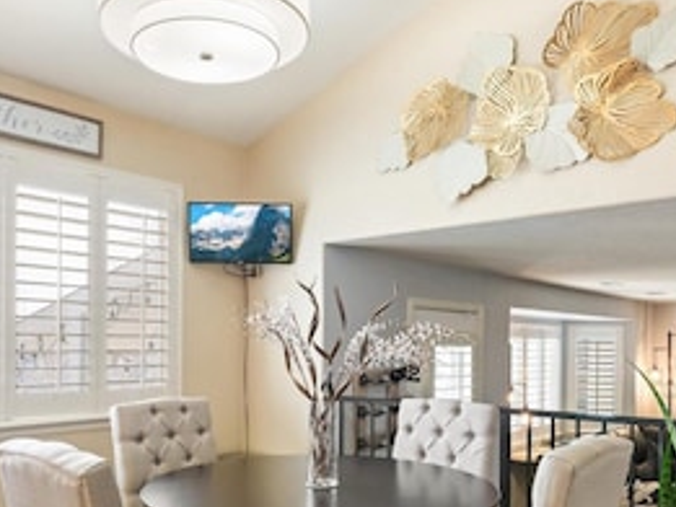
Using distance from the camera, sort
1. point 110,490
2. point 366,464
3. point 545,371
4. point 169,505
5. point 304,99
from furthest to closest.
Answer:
point 545,371 > point 304,99 > point 366,464 > point 169,505 > point 110,490

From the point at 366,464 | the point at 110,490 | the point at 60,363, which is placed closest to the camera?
the point at 110,490

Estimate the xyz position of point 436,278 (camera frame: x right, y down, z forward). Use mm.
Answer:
(639, 197, 4367)

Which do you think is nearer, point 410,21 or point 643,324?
point 410,21

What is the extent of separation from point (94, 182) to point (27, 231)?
448mm

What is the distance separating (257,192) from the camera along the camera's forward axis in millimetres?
4107

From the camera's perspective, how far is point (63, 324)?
323 cm

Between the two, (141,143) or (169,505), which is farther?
(141,143)

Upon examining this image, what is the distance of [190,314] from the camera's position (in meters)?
3.76

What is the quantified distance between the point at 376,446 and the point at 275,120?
78.4 inches

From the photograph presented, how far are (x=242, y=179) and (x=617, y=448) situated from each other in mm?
2990

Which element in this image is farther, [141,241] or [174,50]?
[141,241]

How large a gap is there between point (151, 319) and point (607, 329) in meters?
5.18

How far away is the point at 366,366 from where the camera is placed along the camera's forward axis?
214 cm

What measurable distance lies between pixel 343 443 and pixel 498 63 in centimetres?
207

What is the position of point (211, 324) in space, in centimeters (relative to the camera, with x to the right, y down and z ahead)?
(-76, 45, 385)

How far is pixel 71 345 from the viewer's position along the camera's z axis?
3.24m

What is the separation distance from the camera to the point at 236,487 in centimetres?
210

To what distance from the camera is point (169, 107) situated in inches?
143

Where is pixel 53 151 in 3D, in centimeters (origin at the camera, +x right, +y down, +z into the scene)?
(-139, -47, 329)

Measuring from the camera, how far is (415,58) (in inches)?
132

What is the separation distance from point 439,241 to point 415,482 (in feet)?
5.19

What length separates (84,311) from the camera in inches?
131
